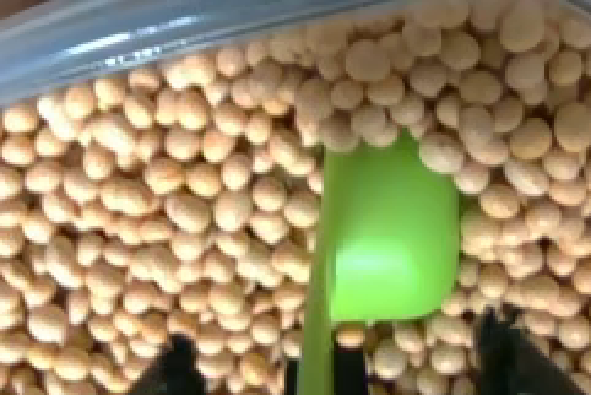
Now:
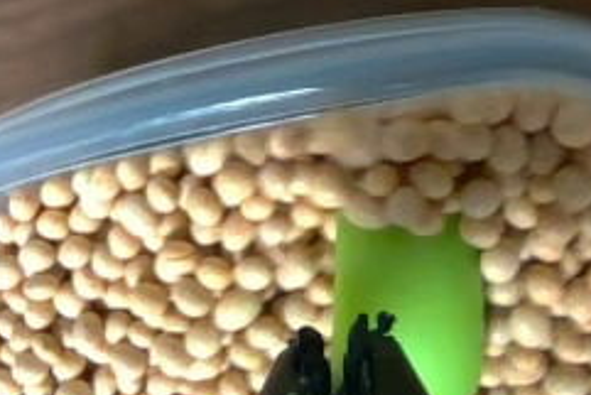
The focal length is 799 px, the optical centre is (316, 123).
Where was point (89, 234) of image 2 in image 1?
[58, 157]
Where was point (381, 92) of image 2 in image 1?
out of view
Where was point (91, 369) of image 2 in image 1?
[63, 293]
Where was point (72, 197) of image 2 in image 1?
[37, 122]
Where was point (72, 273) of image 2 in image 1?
[41, 198]
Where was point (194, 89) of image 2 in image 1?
[173, 3]
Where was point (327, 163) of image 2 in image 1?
[301, 73]
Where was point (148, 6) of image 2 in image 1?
out of view
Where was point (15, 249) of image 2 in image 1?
out of view
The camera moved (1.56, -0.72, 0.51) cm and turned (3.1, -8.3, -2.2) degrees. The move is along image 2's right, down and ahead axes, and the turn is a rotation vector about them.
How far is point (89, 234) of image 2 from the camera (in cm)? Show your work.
In image 1: (58, 157)
Lens distortion: small
Corrected for the turn = (58, 157) rotated by (-3.1, 8.3, 2.2) degrees = (178, 191)
Shift in x = 178 - 89 = 89 px
Pixels from centre = 178 - 316 = -138 px
Depth = (focal length · move right - pixels from centre · move ahead) / shift = (799 · 1.56 - (-138) · 0.51) / 89 = (1246.44 - (-70.38)) / 89 = 1316.82 / 89 = 14.8 cm
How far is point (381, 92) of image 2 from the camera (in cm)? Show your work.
In image 1: out of view, so can't triangulate
Depth ≈ 11.7 cm
